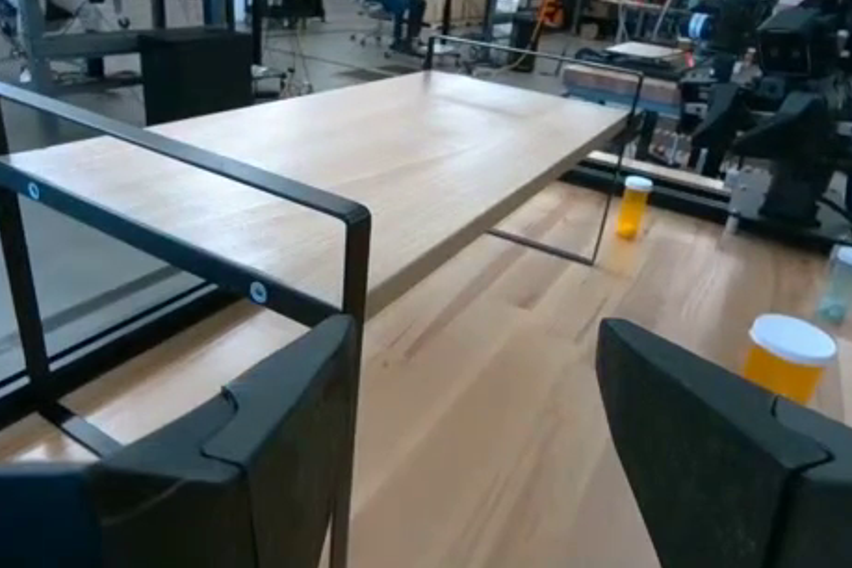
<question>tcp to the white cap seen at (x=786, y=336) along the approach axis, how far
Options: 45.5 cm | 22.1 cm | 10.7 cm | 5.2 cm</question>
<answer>22.1 cm</answer>
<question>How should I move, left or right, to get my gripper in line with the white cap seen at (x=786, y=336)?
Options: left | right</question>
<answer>right</answer>
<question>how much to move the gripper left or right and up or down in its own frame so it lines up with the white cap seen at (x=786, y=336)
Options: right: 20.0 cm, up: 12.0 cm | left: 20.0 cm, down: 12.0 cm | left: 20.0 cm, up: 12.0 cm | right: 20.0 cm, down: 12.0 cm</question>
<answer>right: 20.0 cm, down: 12.0 cm</answer>
